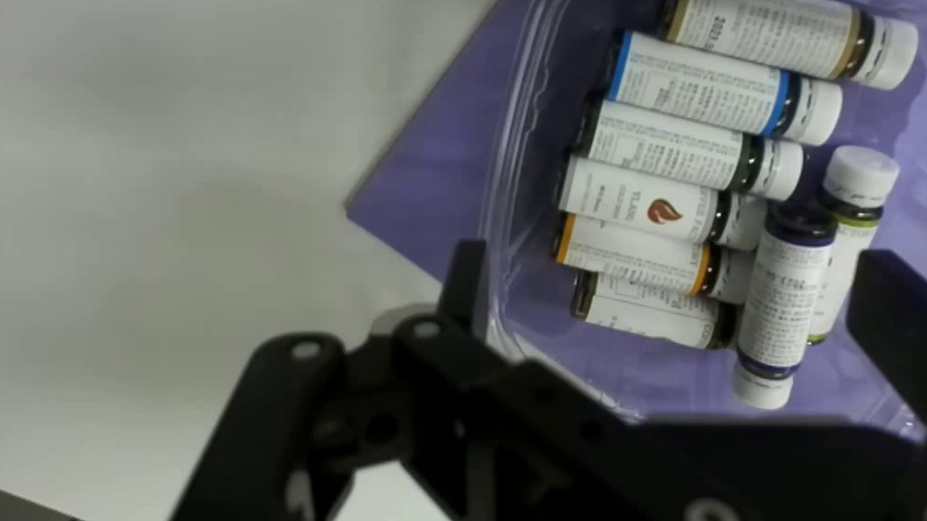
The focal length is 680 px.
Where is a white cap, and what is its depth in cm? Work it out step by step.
Location: (863, 171)
Edge pixels: (830, 163), (891, 188)
Span in pixels = √((891 - 830)² + (188 - 163)²) = 66 px
Physical span ≈ 2.1 cm
Depth = focal length × physical span / span in pixels = 680 × 2.1 / 66 = 21.6 cm
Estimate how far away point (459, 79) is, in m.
0.25
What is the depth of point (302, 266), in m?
0.31
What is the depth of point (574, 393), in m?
0.09
